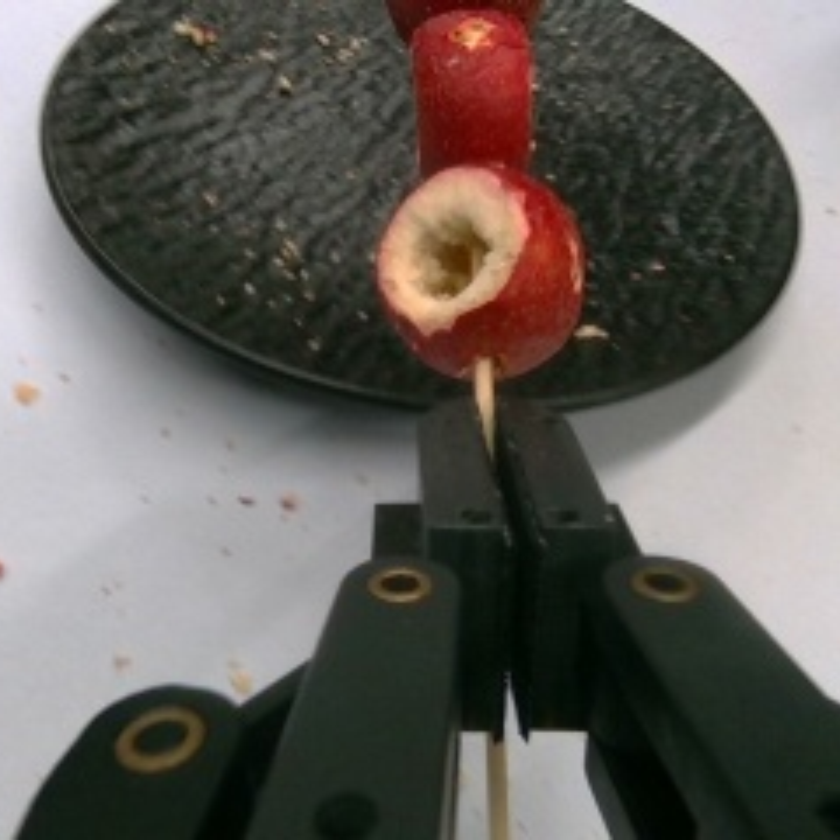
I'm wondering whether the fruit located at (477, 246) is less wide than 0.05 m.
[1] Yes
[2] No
[1] Yes
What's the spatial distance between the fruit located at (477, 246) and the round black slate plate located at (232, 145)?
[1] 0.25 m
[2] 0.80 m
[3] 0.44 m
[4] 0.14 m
[4] 0.14 m
